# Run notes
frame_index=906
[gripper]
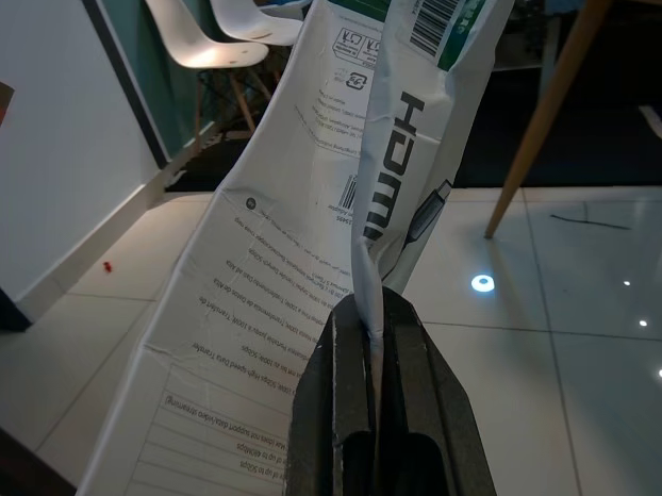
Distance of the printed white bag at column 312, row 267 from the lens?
12.6 cm
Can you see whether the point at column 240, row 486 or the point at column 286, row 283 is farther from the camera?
the point at column 286, row 283
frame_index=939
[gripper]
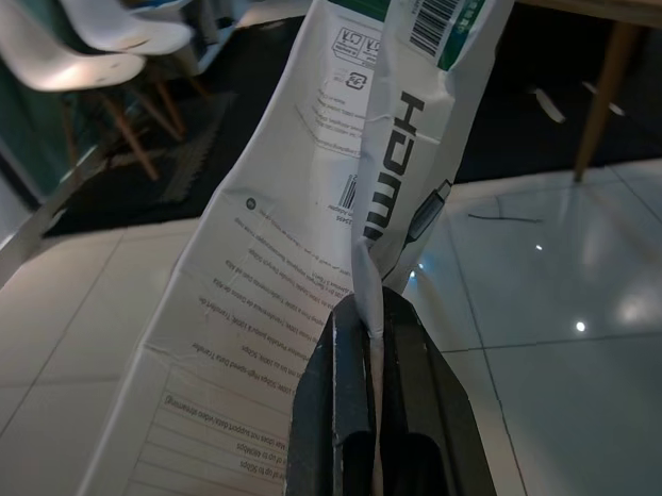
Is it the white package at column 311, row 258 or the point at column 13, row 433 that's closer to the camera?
the white package at column 311, row 258
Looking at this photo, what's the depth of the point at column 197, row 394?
9.7 cm
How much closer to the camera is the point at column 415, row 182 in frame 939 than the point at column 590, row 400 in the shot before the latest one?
72.8 cm
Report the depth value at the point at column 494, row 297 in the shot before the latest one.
100.8 cm
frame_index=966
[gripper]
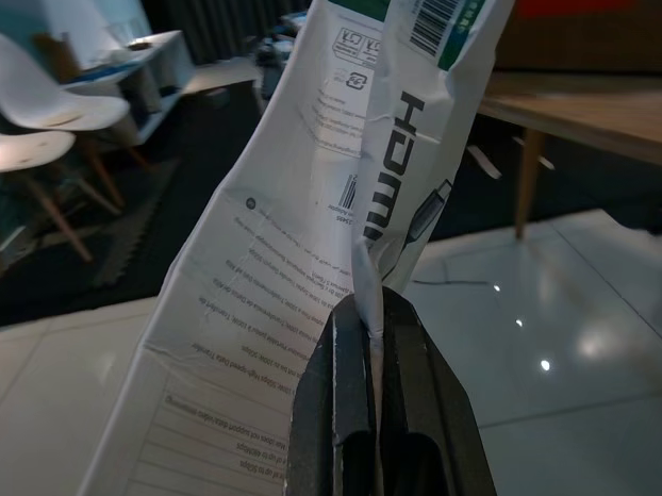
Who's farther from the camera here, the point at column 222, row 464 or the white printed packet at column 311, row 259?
the white printed packet at column 311, row 259
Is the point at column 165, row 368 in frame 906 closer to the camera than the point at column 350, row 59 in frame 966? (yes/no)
yes
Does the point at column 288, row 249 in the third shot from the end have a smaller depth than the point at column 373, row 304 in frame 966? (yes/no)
no
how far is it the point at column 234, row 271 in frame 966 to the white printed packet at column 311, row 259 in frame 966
2.3 cm
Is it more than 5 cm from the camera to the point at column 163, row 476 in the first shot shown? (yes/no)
yes
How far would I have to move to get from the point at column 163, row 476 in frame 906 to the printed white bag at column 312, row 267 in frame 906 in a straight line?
6.2 cm
